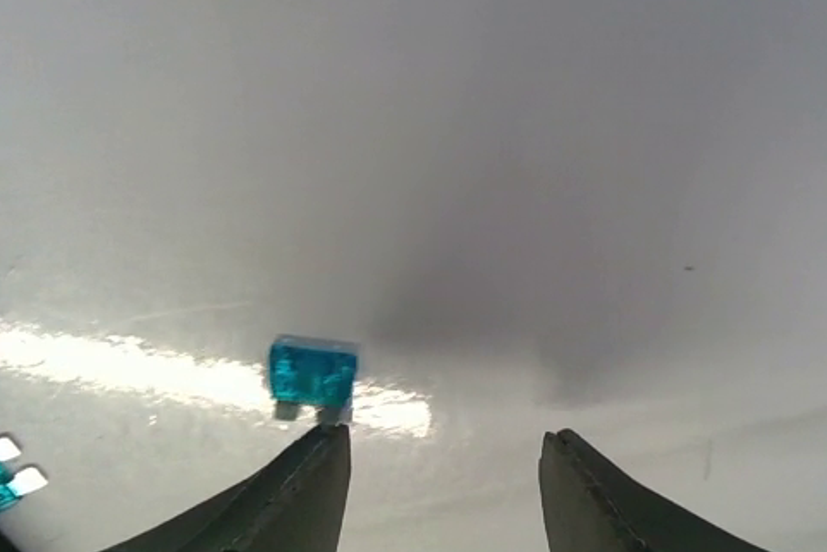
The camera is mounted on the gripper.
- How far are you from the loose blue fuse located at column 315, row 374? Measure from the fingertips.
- 29 millimetres.
